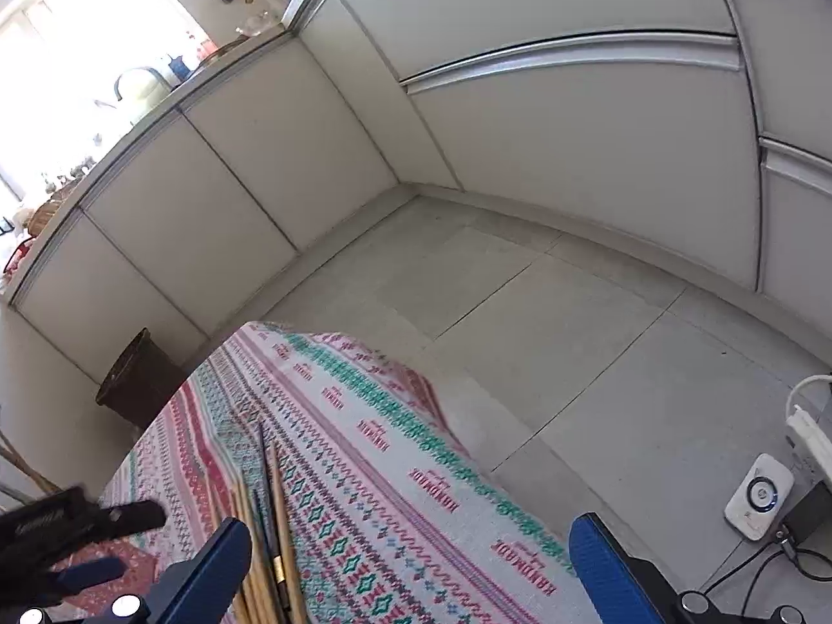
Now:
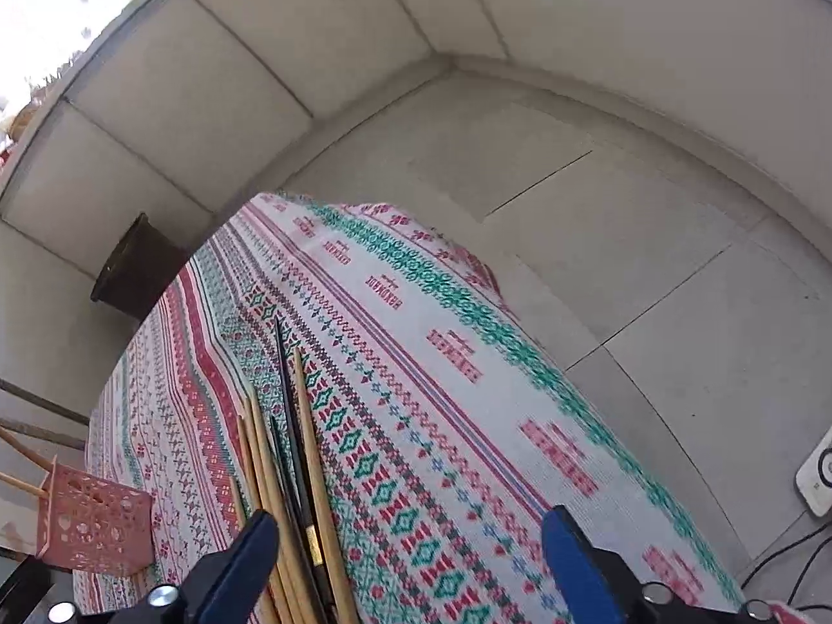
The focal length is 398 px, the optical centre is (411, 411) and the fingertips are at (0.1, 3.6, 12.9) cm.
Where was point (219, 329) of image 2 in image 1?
[216, 429]
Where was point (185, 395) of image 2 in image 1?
[187, 479]
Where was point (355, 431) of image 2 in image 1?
[319, 506]
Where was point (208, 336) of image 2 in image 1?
[207, 434]
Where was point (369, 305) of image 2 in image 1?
[328, 413]
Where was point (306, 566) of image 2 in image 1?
[272, 581]
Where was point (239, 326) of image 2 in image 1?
[231, 426]
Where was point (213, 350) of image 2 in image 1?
[211, 445]
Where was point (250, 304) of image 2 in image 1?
[239, 411]
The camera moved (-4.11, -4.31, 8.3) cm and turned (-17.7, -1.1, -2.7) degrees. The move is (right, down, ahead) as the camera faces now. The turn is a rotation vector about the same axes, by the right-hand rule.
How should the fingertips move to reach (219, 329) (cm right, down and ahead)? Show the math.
Match in image 1: (216, 429)
Lens distortion: too large to triangulate
Depth by eye ≈ 29.5 cm
Right of the camera ≈ -15.7 cm
Down from the camera ≈ -6.8 cm
Offset = (right, down, depth) - fingertips = (-15.7, -6.8, 29.5) - (0.1, 3.6, 12.9) = (-15.8, -10.4, 16.6) cm
Would the fingertips close on that exact spot? no
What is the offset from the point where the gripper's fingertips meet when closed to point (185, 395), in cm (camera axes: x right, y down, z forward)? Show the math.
Match in image 1: (187, 479)
Lens distortion: too large to triangulate
Depth by eye ≈ 30.2 cm
Right of the camera ≈ -19.4 cm
Down from the camera ≈ -1.4 cm
Offset = (right, down, depth) - fingertips = (-19.4, -1.4, 30.2) - (0.1, 3.6, 12.9) = (-19.5, -5.0, 17.3) cm
Would the fingertips close on that exact spot? no
